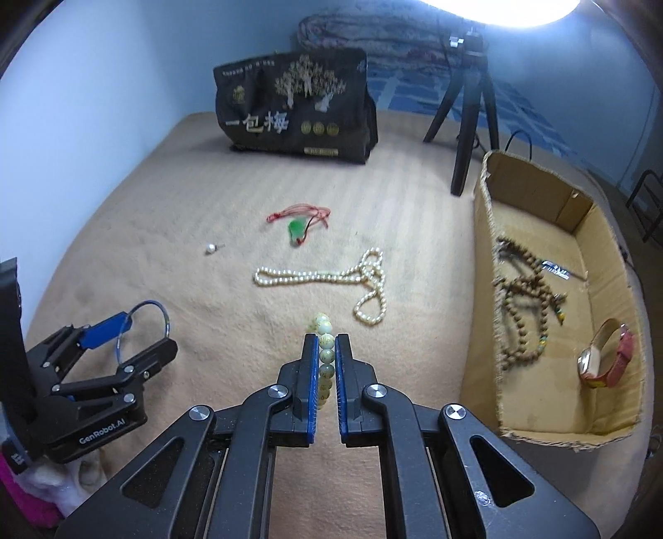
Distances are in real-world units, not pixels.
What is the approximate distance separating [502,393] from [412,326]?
8.7 centimetres

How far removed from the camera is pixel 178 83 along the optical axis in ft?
1.350

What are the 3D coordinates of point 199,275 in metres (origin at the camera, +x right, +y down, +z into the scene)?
(-0.121, 0.000, 0.223)

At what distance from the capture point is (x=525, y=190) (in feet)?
0.691

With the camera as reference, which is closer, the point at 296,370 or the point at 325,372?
the point at 296,370

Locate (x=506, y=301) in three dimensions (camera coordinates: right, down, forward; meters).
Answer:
(0.143, 0.021, 0.165)

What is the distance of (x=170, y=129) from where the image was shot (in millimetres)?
460

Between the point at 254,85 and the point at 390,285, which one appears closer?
the point at 390,285

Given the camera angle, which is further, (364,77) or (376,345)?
(364,77)

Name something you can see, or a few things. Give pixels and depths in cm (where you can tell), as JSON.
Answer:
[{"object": "tripod", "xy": [468, 124], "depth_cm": 21.6}, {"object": "pearl necklace", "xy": [323, 277]}, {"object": "pearl stud", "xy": [211, 248], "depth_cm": 23.7}, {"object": "black bag", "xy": [294, 108], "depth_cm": 27.4}, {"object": "wooden bead string", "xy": [522, 314]}, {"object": "pale green bead bracelet", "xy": [325, 365]}]

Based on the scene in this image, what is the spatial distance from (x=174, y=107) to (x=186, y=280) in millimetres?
521

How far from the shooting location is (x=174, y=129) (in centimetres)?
45.8

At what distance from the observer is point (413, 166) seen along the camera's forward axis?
0.954ft

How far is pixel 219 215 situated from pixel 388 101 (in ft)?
1.506

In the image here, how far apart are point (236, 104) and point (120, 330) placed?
1.074 feet

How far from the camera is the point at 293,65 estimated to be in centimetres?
22.7

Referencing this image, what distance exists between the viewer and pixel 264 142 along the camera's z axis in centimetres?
32.4

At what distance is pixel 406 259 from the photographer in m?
0.211
